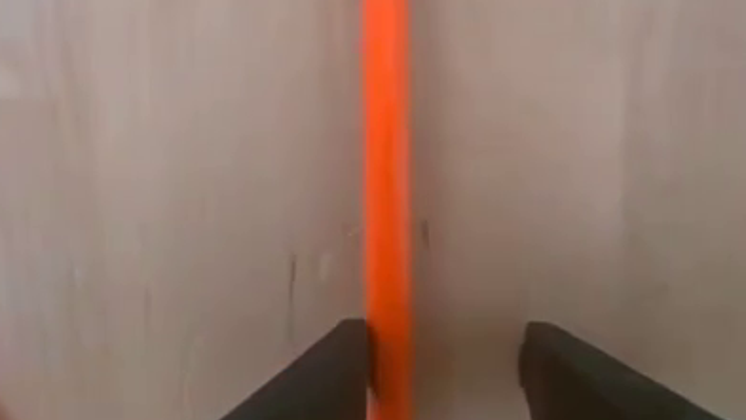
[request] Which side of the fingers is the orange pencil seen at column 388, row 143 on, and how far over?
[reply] 1.2 cm to the left
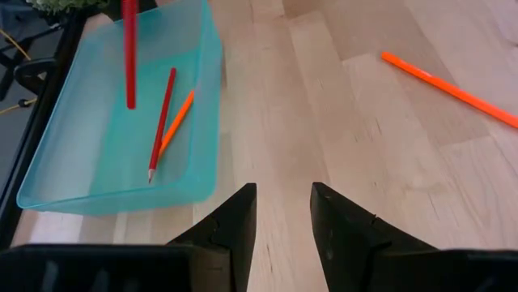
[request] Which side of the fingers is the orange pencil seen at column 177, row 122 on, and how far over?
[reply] 11.3 cm to the left
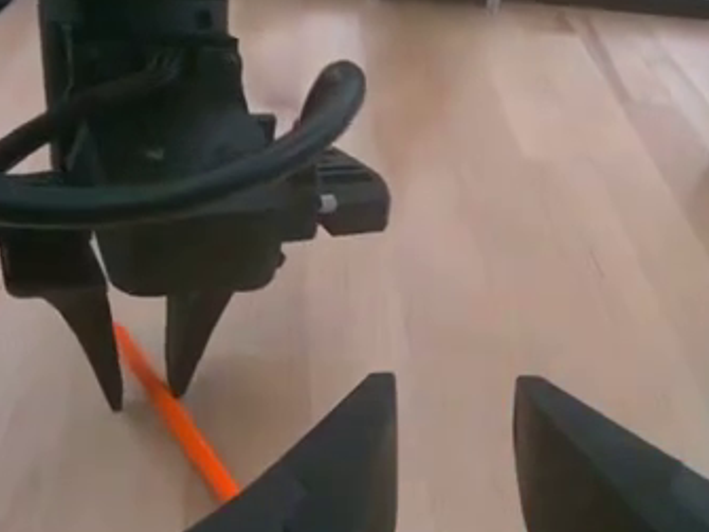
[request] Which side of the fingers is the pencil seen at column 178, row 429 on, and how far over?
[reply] 9.9 cm to the left
